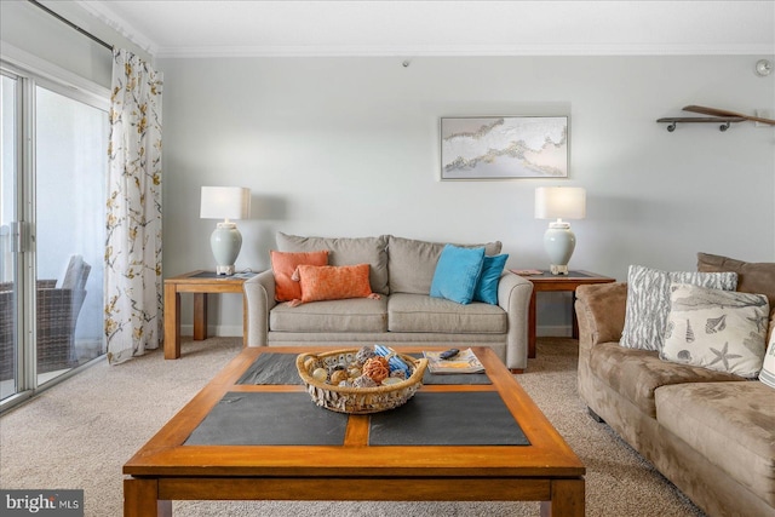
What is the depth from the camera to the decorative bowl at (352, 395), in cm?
147.4
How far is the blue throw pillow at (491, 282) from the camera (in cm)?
348.4
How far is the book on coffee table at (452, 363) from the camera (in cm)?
199.5
